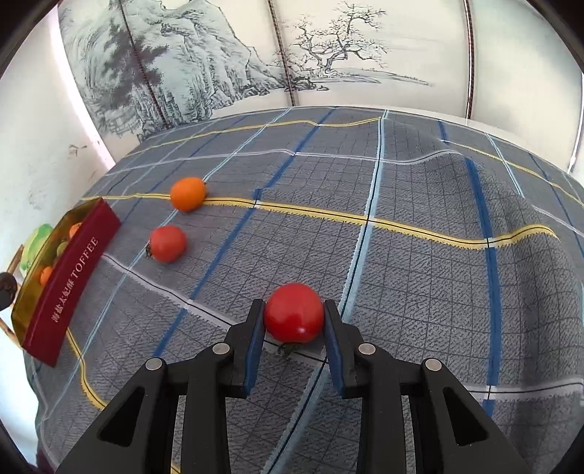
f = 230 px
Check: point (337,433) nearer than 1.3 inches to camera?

no

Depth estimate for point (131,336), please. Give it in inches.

5.2 inches

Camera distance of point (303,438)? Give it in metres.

0.078 metres

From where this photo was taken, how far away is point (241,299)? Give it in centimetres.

14.2 centimetres

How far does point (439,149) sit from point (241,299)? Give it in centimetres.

24.0 centimetres

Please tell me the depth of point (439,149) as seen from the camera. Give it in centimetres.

19.2 centimetres

